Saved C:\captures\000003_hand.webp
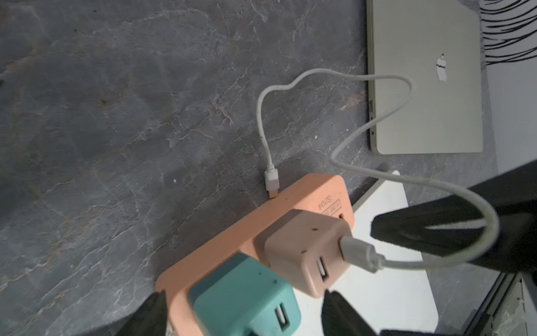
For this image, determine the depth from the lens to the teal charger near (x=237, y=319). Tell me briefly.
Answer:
That's 11.3cm.
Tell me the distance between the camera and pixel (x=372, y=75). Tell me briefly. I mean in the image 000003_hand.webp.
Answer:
Pixel (x=372, y=75) sits about 28.1cm away.
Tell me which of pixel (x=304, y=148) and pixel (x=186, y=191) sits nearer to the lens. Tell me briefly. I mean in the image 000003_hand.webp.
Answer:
The closer one is pixel (x=186, y=191).
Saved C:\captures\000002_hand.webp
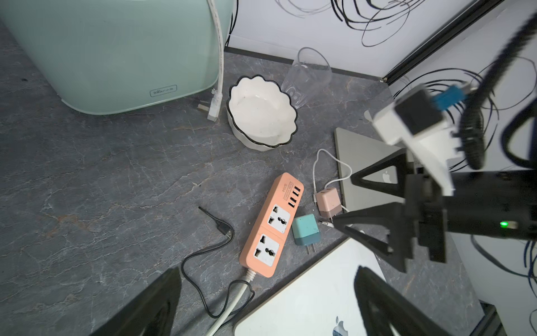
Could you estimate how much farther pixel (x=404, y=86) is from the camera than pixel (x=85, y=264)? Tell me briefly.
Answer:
Something like 47.1cm.
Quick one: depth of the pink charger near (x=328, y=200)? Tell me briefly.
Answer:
It's about 35.9cm away.
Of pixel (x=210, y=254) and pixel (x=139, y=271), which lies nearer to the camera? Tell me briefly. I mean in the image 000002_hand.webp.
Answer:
Looks like pixel (x=139, y=271).
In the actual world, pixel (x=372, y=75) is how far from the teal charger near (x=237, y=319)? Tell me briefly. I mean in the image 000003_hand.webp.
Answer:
~25.8cm
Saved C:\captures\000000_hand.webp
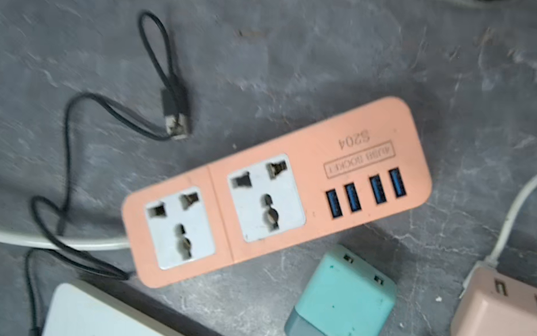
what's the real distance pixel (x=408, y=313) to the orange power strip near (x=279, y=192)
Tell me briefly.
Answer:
About 9.3cm.
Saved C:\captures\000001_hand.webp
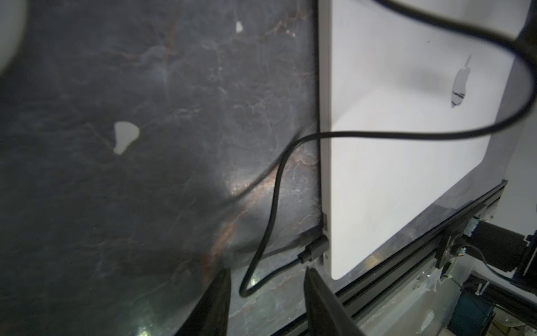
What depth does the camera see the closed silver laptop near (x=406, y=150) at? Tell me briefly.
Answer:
Approximately 13.8cm.
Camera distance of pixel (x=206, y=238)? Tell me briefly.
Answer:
Approximately 8.9cm.
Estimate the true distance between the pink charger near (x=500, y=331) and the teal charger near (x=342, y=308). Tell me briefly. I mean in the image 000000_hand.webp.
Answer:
About 7.1cm, straight-line.
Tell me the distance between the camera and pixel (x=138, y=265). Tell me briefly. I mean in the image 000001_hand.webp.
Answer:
Close to 7.6cm.
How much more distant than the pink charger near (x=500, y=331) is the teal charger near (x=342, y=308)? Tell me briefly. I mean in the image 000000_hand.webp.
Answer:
Estimated 3.2cm.
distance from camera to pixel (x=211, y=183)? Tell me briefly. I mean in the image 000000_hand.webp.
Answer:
Pixel (x=211, y=183) sits about 20.5cm away.
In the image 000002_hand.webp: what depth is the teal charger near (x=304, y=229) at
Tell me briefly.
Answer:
Looks like 32.4cm.
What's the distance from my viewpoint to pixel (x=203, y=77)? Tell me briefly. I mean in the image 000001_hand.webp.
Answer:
It's 7.0cm away.
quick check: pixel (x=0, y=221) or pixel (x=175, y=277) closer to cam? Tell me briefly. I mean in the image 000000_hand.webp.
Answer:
Pixel (x=175, y=277) is nearer.
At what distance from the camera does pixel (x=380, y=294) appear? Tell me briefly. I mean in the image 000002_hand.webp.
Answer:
7.5cm or so.
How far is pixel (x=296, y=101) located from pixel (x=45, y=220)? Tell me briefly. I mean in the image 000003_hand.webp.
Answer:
Looks like 19.3cm.
